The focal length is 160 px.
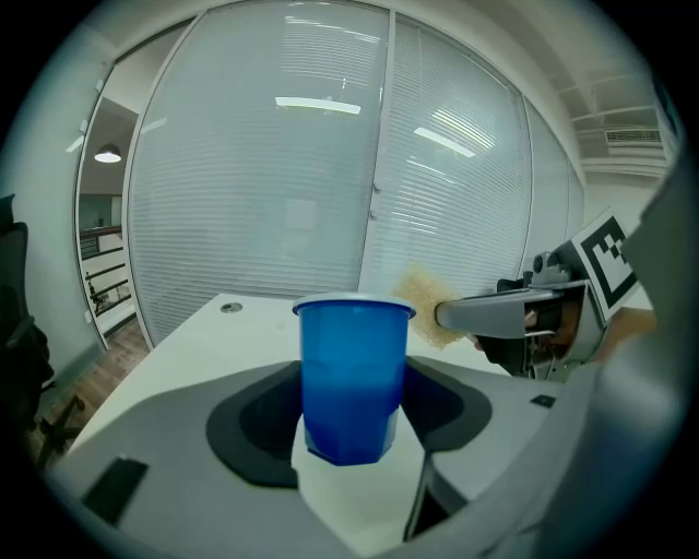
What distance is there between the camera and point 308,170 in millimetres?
465

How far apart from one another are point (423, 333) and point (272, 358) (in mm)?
275

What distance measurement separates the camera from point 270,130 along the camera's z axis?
40.1cm

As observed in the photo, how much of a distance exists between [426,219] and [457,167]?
0.279 m

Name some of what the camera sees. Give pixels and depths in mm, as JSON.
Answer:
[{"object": "cup", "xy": [352, 377], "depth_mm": 79}]

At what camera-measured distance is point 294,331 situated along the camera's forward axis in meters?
0.373

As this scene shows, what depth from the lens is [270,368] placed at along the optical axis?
8.6 cm

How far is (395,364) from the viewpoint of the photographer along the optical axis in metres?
0.089

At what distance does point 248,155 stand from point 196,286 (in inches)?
20.26

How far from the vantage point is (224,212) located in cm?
45.5

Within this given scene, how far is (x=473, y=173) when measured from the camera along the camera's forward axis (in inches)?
21.37

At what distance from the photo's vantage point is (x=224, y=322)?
34.5cm

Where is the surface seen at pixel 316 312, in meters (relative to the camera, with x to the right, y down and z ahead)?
(-0.018, 0.021, 0.093)

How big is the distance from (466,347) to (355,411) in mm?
450

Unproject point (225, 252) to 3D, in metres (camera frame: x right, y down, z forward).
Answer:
(-0.425, -0.082, 0.493)

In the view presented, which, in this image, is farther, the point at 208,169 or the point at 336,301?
the point at 208,169

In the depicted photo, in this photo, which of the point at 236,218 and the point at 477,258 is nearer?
the point at 236,218

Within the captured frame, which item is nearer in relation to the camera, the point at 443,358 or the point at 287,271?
the point at 443,358
